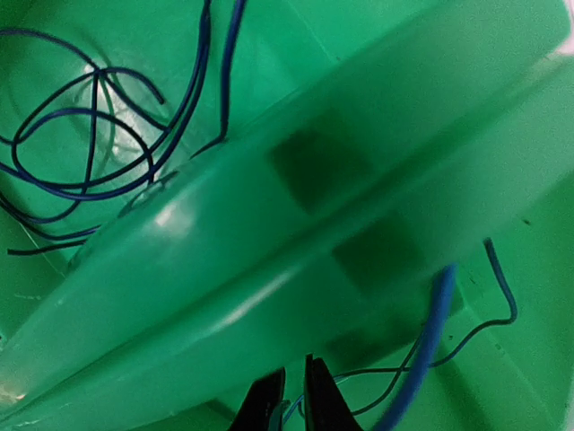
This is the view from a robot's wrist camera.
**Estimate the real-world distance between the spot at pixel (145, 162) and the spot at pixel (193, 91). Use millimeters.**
Roughly 29 millimeters in a straight line.

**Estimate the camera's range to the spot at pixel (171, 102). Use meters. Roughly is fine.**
It's about 0.09 meters away.

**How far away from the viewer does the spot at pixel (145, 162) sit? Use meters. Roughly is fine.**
Estimated at 0.10 meters.

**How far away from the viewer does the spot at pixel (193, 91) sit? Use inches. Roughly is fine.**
Roughly 4 inches from the viewpoint.

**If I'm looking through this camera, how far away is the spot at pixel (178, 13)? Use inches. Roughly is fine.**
3 inches, roughly.

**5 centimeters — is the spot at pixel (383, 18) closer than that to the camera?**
No

